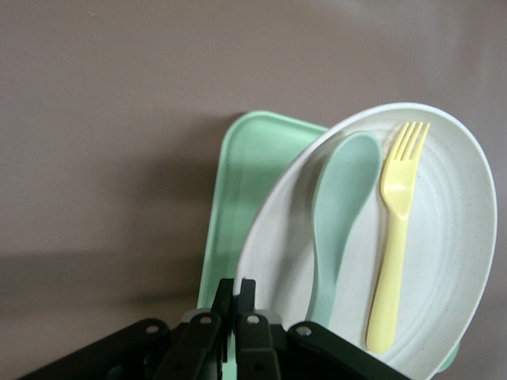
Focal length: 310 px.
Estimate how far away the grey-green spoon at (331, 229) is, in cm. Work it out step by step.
Physical size: about 9.6 cm
Opposite edges: (313, 284), (364, 132)
Size in the image = sqrt((364 - 313)^2 + (284 - 132)^2) = 160 px
Depth = focal length * physical size / size in the image = 310 * 9.6 / 160 = 18.6 cm
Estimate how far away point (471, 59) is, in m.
0.360
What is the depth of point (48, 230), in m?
0.190
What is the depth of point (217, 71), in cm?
22.8
